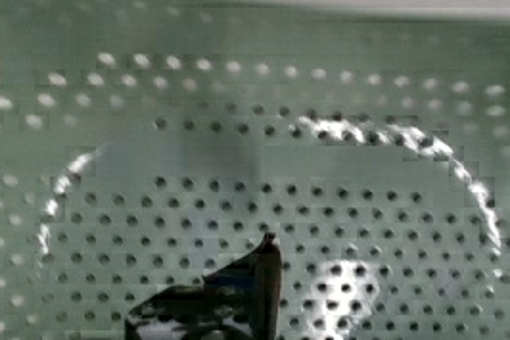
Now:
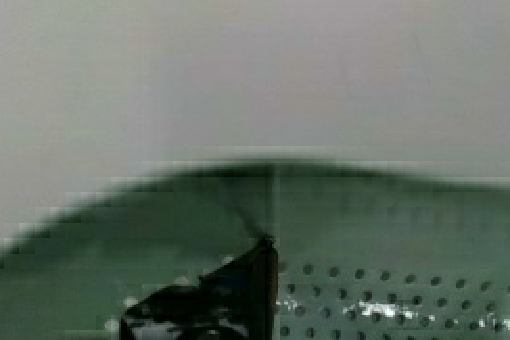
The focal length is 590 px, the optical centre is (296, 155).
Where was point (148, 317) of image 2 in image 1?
on the gripper
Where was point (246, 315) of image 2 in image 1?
on the gripper
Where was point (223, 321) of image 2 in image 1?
on the gripper
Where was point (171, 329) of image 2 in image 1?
on the gripper
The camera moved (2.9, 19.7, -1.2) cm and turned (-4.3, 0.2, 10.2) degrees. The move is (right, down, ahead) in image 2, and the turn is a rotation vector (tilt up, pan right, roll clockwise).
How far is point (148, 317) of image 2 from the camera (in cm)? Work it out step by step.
Match in image 1: it moves with the camera, so can't triangulate
Depth by eye ≈ 11.1 cm
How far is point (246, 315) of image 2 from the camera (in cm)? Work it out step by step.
Match in image 1: it moves with the camera, so can't triangulate
Depth by eye ≈ 11.8 cm
